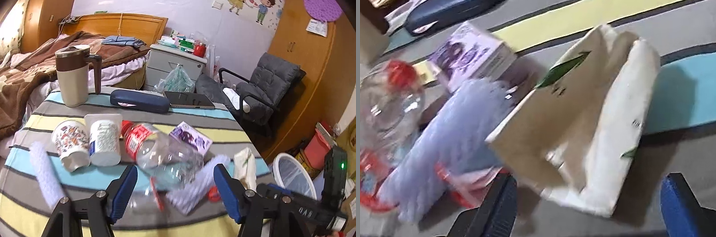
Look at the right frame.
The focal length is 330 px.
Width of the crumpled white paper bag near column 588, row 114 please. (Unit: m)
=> Just about 0.06 m.
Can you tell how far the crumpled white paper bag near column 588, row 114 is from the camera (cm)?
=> Maybe 16 cm.
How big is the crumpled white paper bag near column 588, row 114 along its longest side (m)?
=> Somewhere around 0.10 m.
